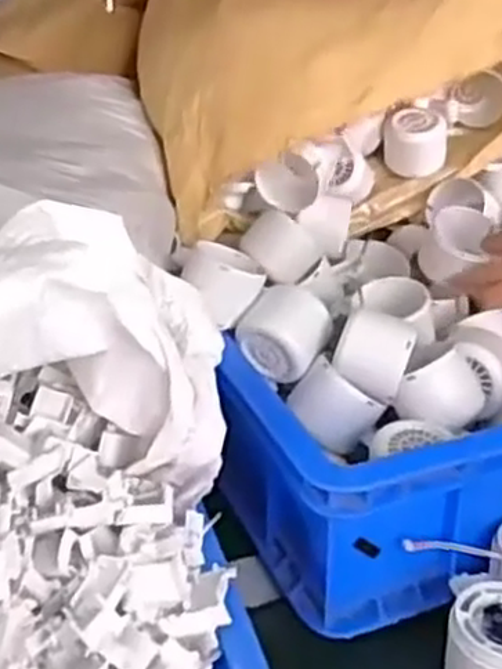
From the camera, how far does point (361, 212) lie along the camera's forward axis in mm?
842

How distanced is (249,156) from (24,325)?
37.2 cm

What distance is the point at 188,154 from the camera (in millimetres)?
744

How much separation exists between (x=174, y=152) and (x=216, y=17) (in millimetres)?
130

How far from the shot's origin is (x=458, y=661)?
533 mm

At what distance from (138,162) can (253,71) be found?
4.92 inches

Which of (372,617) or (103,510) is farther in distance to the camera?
(372,617)

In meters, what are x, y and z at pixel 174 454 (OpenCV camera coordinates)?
(-0.040, 0.061, 0.479)

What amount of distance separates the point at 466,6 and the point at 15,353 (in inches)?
21.46

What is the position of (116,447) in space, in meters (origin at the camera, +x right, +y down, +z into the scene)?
(-0.074, 0.060, 0.502)

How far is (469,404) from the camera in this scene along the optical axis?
62.1cm

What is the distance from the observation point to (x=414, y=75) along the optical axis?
729 millimetres

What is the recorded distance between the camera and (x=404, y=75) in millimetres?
729

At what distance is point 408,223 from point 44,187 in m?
0.394

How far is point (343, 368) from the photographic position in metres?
0.615

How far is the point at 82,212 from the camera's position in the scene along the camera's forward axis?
0.468m

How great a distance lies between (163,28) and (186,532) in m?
0.499

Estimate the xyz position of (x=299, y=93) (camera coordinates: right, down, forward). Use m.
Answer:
(0.041, -0.201, 0.720)

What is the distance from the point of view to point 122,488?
486mm
